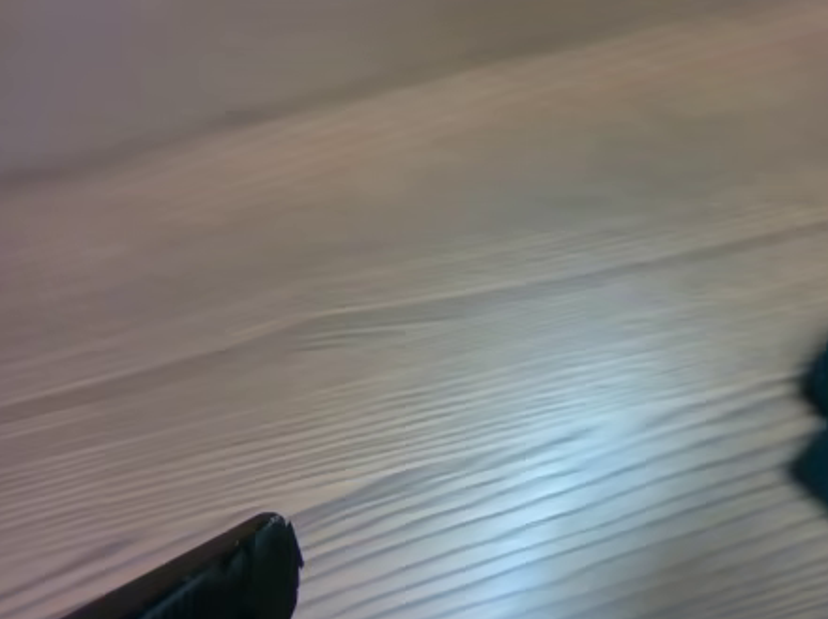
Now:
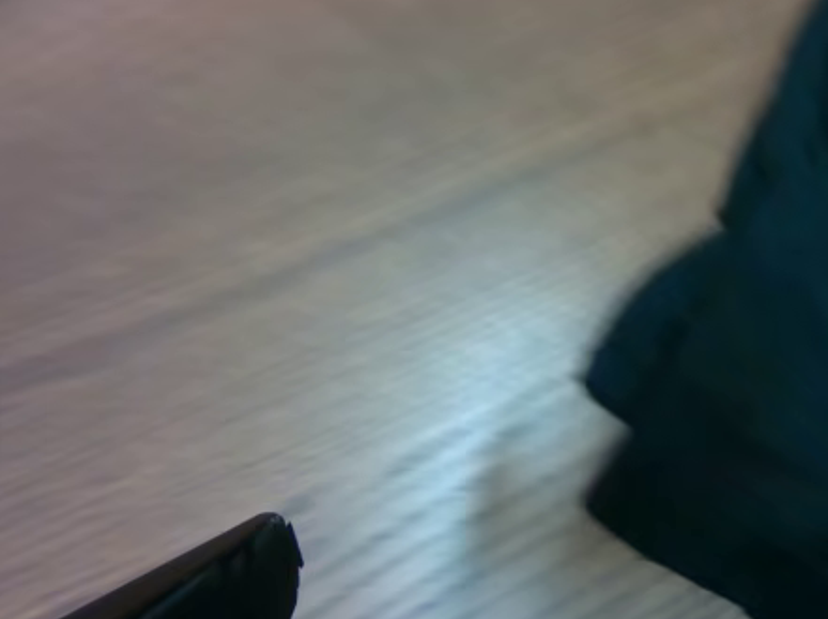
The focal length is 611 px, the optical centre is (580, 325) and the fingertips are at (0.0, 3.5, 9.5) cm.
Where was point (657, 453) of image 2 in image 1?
out of view
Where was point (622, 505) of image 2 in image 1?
[822, 474]
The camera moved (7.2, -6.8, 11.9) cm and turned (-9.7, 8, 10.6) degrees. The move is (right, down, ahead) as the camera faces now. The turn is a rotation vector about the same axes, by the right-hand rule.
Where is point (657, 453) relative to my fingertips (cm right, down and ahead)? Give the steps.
Match in image 1: out of view, so can't triangulate
Depth ≈ 23.2 cm
Right of the camera = (x - centre x) · depth / focal length = (657 - 580) · 23.2 / 611 = 2.9 cm
Down from the camera = (y - centre y) · depth / focal length = (453 - 325) · 23.2 / 611 = 4.9 cm
Offset = (right, down, depth) - fingertips = (2.9, 4.9, 23.2) - (0.0, 3.5, 9.5) = (2.9, 1.4, 13.7) cm
Between the fingers? no
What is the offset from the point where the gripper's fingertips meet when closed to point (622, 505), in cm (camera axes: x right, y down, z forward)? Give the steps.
Match in image 1: (822, 474)
Lens distortion: small
Corrected for the turn = (822, 474) rotated by (9.7, -8, -10.6) degrees = (737, 328)
Parallax in y = 328 - 505 = -177 px
Pixels from centre = 328 - 325 = 3 px
Depth = (focal length · move down - pixels from centre · move ahead) / parallax = (611 · (-6.8) - 3 · 11.9) / (-177) = (-4154.8 - 35.7) / (-177) = -4190.5 / (-177) = 23.7 cm
Right of the camera = (x - centre x) · depth / focal length = (622 - 580) · 23.7 / 611 = 1.6 cm
Down from the camera = (y - centre y) · depth / focal length = (505 - 325) · 23.7 / 611 = 7.0 cm
Offset = (right, down, depth) - fingertips = (1.6, 7.0, 23.7) - (0.0, 3.5, 9.5) = (1.6, 3.5, 14.2) cm
Between the fingers? no
